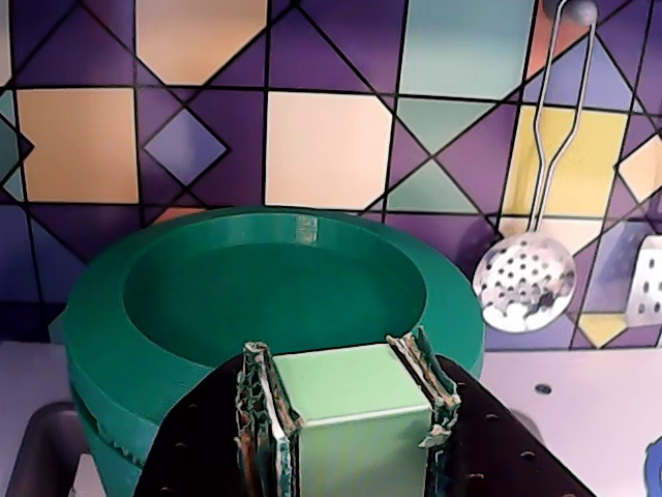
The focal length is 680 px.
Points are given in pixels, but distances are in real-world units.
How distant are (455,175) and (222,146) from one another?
114mm

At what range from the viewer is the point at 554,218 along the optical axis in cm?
35.5

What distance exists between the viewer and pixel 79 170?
0.310 metres

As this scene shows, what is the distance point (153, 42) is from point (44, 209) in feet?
0.318

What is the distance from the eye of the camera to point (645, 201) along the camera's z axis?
35.7cm

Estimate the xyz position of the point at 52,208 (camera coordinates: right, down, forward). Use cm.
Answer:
(-14.5, -1.7, 31.6)

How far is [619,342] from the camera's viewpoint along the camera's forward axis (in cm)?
39.8

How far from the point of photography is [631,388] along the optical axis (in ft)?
1.203

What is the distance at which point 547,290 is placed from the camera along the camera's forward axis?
0.355 meters

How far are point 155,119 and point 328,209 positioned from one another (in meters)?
0.092

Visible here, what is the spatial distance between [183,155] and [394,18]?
11.5cm

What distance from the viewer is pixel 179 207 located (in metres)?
0.323

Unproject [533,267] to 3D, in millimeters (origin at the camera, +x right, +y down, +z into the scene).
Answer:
(93, 12, 351)

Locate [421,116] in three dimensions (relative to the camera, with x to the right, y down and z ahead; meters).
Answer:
(0.031, -0.061, 0.321)

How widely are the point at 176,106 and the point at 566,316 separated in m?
0.243

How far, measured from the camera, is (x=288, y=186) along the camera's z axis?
1.068 feet

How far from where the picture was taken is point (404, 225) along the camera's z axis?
34.3cm

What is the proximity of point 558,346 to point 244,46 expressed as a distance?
0.244 metres
